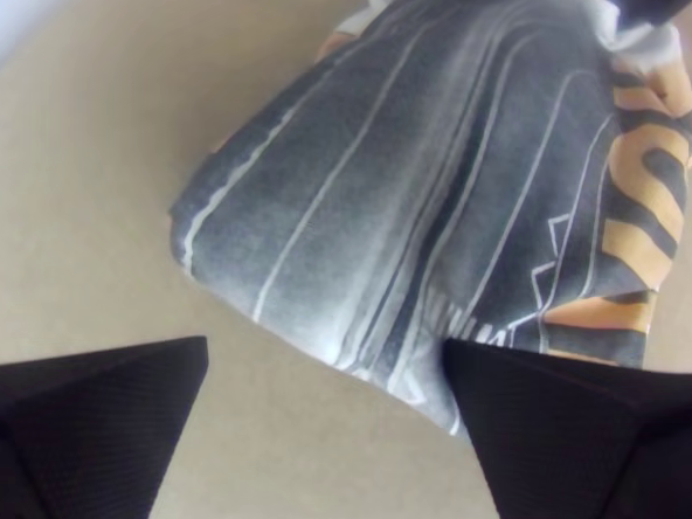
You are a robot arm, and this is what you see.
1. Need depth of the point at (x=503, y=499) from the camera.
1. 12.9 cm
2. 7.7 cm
2. 7.7 cm
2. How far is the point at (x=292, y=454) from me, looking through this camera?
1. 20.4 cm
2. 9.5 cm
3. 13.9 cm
3. 13.9 cm
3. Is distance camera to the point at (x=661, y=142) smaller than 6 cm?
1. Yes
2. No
2. No
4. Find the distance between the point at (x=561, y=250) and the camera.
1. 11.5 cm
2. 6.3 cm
1. 11.5 cm
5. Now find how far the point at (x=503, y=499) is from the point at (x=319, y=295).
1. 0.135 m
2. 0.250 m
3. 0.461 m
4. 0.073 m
4. 0.073 m
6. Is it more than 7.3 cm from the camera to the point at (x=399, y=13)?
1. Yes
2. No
1. Yes
